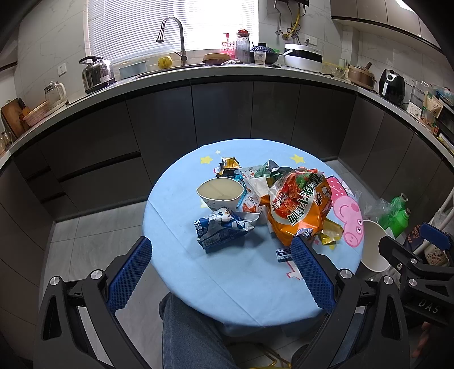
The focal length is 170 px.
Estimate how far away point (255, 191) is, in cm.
34.1
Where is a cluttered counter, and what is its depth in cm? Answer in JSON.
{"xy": [227, 71], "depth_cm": 73.7}
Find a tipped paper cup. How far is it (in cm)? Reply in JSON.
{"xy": [220, 193], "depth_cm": 33.7}
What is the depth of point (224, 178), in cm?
33.3
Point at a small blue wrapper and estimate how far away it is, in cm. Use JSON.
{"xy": [284, 253], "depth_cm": 29.2}
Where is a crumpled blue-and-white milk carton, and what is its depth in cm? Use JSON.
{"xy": [220, 231], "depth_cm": 30.6}
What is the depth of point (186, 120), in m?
0.873
